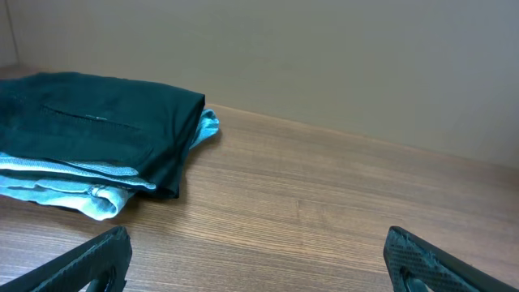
which closer to hand, the navy garment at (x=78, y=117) or the pale blue cloth at (x=100, y=199): the pale blue cloth
